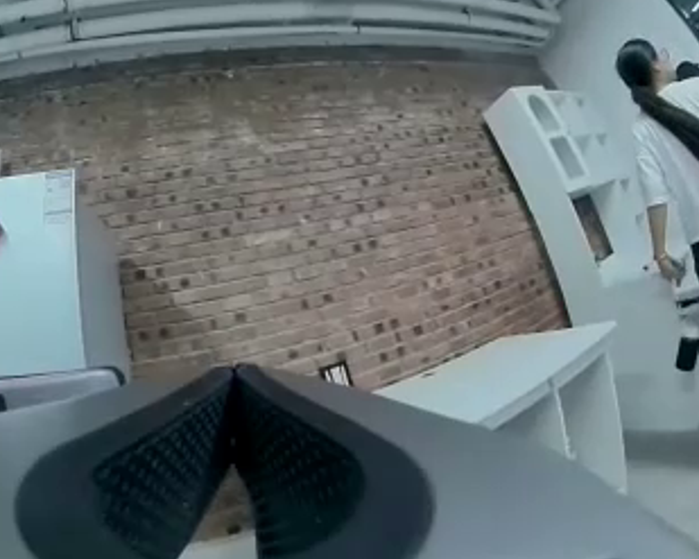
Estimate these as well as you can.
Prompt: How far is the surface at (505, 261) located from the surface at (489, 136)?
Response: ~0.81 m

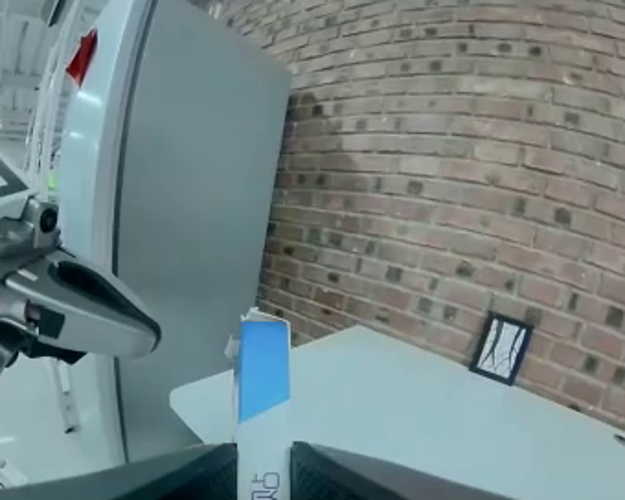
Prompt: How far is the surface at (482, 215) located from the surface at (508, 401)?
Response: ~0.43 m

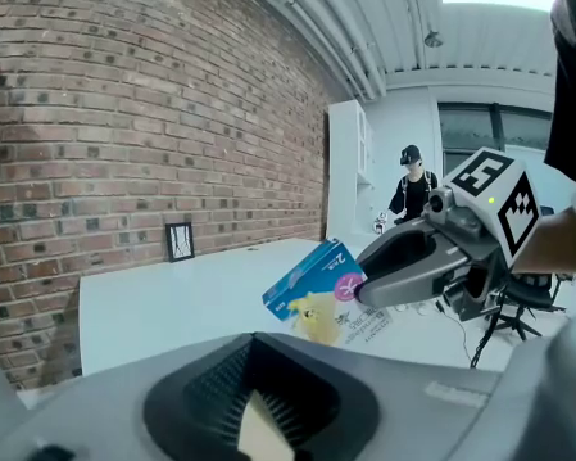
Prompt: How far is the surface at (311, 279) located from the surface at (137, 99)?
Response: ~0.82 m

